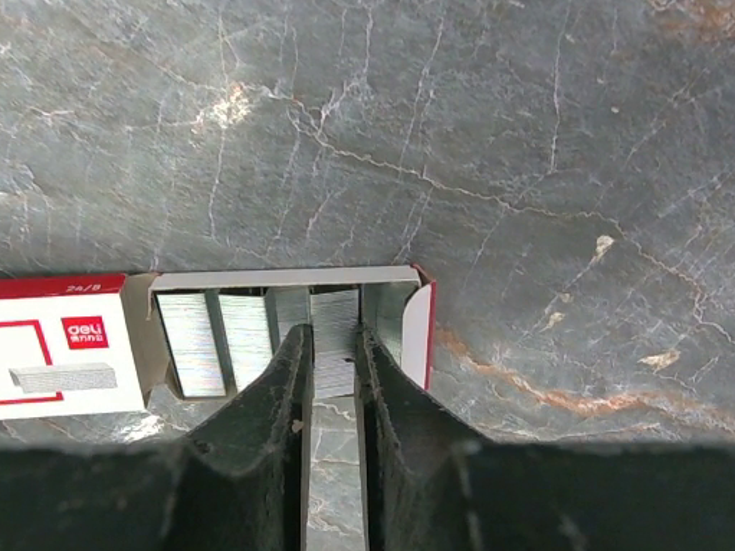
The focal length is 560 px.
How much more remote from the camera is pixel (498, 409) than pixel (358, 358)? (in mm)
Just about 53 millimeters.
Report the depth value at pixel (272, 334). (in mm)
Roughly 157 millimeters.
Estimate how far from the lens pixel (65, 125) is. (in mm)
Depth: 123 millimeters.
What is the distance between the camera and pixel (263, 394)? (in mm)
99 millimeters or so.
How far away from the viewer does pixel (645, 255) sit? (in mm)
Somewhere near 149 millimeters.
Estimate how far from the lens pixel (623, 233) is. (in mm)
About 145 millimeters from the camera.
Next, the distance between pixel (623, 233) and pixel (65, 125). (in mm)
That's roughly 137 millimeters.
